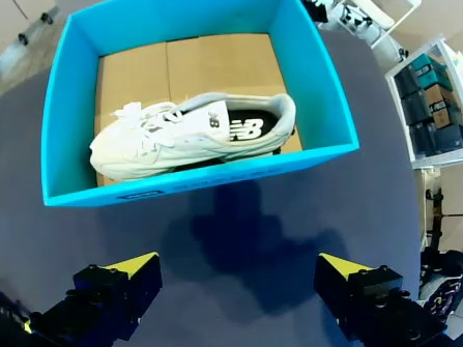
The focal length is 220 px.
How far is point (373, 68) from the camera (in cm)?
43.7
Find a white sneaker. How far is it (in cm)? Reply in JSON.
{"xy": [154, 140], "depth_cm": 23.8}
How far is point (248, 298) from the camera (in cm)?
32.6
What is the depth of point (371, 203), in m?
0.384
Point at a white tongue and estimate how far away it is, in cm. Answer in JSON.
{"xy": [209, 119], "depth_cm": 24.4}
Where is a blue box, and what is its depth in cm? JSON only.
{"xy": [200, 8], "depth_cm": 28.5}
